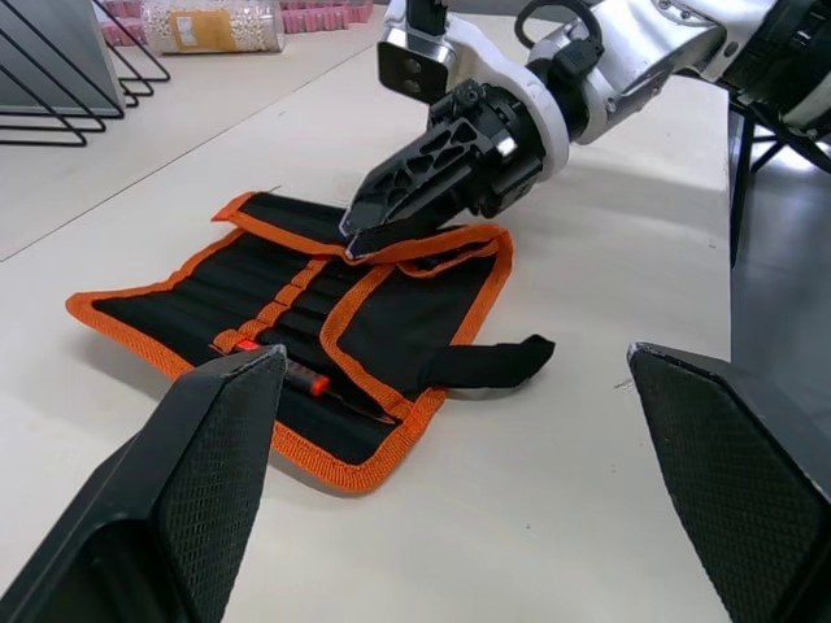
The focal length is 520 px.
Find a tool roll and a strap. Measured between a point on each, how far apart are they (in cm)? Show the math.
Tool roll: at (384, 323), depth: about 24.0 cm
Strap: at (503, 366), depth: about 21.6 cm
Difference in the image plane: about 5.4 cm
Depth difference = 24.0 - 21.6 = 2.4 cm
Straight-line distance = sqrt(difference in the image plane^2 + depth difference^2) = sqrt(5.4^2 + 2.4^2) = 5.9 cm
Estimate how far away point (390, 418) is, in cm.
20.2
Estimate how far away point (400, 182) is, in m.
0.249
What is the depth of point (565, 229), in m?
0.303
